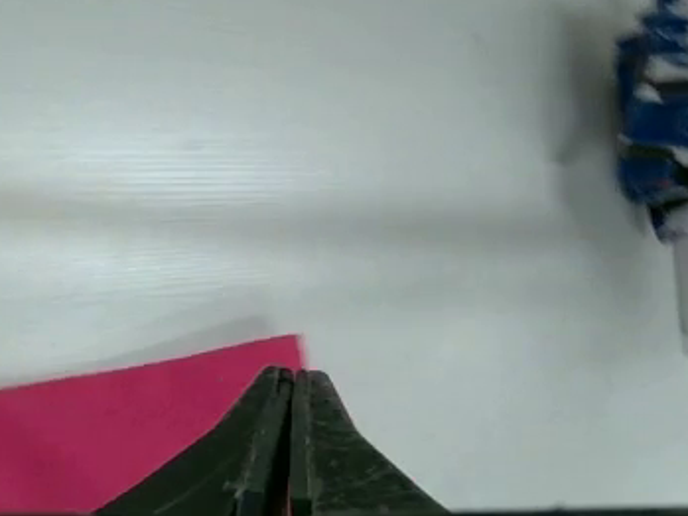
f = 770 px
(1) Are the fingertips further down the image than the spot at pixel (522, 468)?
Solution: No.
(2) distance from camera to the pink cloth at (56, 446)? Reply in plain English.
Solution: It's roughly 380 mm from the lens.
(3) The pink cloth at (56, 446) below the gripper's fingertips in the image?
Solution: Yes.
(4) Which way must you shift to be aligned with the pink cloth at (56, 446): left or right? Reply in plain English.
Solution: Pretty sure it's left.
